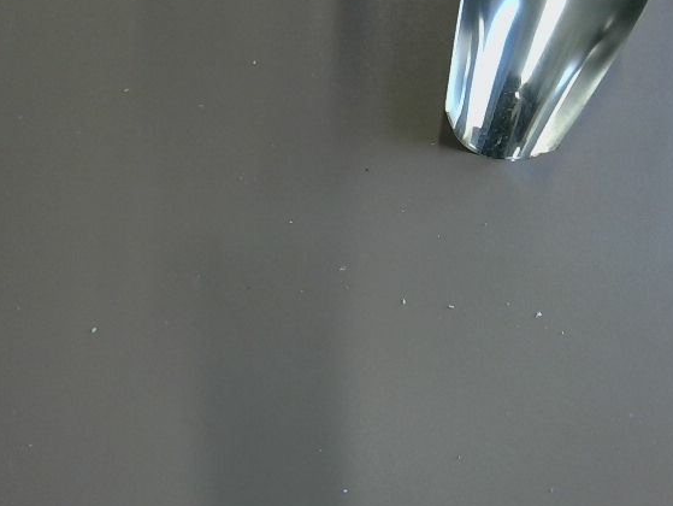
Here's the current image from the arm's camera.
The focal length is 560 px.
How far do you reckon the metal scoop at [545, 47] is from pixel [421, 288]? A rough figure will do.
16 cm or so.
Pixel [169, 135] is how far from the camera? A rough figure will do.
Roughly 35 cm.
Say the depth of the metal scoop at [545, 47]. A rough figure will do.
About 31 cm.
Along the viewing direction, how far away is pixel [328, 304]? A rough figure will do.
I'd estimate 35 cm.
what is distance of pixel [421, 288] to the camera
A rough figure will do.
It's about 34 cm away.
Say the depth of pixel [329, 451]. A rough figure will do.
Depth: 35 cm.
Please estimate how far pixel [423, 471] lies from pixel [329, 451]. A rough figure will do.
Straight line: 6 cm.
